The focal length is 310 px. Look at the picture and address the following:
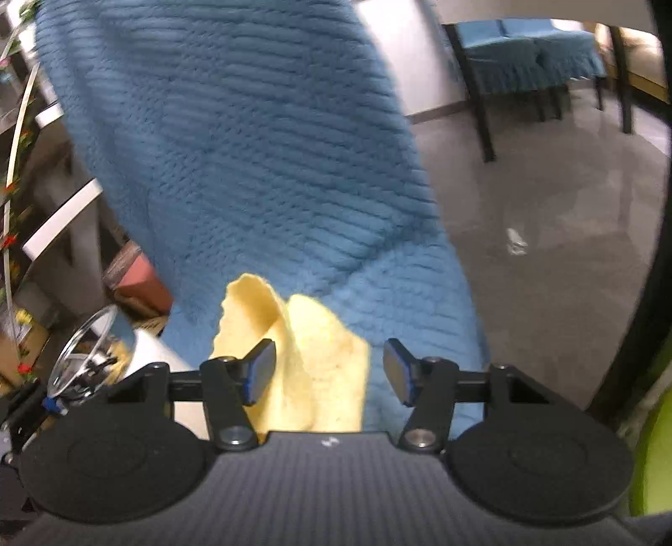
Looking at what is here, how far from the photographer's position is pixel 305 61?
196 millimetres

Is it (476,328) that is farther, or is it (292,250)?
(292,250)

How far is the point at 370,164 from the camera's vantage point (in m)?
0.24

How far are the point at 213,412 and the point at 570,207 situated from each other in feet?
3.35

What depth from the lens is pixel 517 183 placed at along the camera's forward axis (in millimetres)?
902

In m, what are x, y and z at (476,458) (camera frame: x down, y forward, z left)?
(0.035, 0.046, -0.028)

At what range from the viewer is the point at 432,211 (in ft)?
0.83

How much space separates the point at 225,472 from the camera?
0.149 feet

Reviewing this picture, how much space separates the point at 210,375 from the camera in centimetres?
8.0

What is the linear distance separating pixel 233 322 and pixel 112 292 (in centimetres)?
90.4

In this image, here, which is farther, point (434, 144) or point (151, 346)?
point (434, 144)

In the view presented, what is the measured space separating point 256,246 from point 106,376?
0.621ft

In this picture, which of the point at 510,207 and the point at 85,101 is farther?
the point at 510,207

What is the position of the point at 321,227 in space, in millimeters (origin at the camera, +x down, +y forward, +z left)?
(-38, 273, 5)

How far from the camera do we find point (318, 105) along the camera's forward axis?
21.6 centimetres

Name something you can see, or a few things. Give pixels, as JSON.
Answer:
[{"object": "cloth", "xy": [307, 353]}]

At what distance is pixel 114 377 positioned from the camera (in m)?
0.13

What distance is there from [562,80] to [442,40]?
2.428 ft
